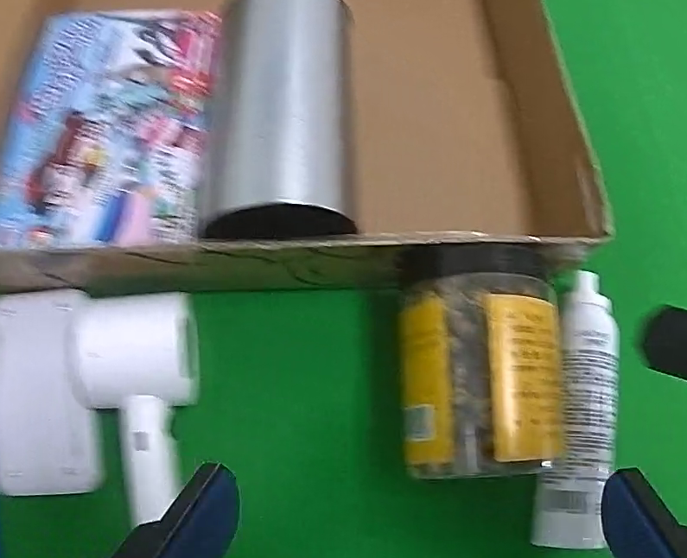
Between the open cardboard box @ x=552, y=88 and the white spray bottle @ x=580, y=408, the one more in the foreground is the white spray bottle.
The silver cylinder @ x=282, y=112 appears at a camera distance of 8.8 inches.
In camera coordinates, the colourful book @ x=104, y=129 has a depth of 9.4 inches.
